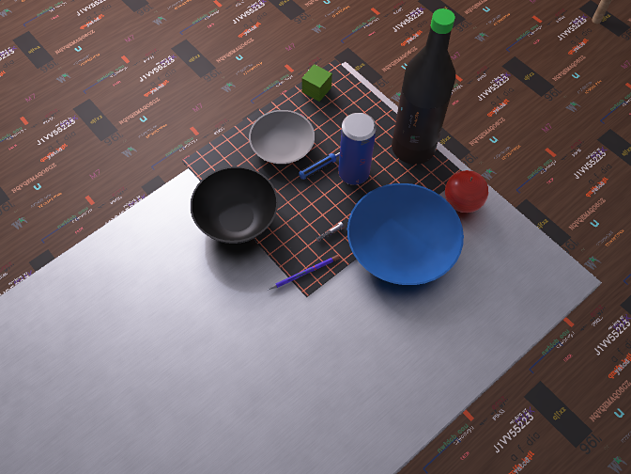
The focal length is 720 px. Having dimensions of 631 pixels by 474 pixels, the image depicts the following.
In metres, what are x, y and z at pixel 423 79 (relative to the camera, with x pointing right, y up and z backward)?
(0.157, 0.230, -1.056)

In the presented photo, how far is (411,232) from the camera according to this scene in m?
1.163

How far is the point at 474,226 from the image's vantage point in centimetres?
117.8

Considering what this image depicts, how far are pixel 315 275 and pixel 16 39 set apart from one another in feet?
5.294

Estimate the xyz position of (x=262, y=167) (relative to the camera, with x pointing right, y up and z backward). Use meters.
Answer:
(-0.091, 0.118, -1.223)

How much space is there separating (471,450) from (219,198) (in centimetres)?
89.8

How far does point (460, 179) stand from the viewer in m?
1.149

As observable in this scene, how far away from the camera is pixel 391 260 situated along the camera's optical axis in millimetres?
1139

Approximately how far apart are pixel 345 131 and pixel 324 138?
15.8 cm

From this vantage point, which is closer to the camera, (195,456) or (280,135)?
(195,456)

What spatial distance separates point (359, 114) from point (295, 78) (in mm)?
1111

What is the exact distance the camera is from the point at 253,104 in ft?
6.978

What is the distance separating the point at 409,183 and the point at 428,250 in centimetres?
11.3

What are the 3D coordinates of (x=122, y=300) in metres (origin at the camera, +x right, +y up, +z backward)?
(-0.301, -0.099, -1.107)

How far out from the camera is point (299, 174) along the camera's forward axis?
1208 mm

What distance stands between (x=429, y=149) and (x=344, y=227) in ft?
0.647

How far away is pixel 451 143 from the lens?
2070 millimetres

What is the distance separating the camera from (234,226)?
1164 mm

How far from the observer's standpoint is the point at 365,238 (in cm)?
115.2
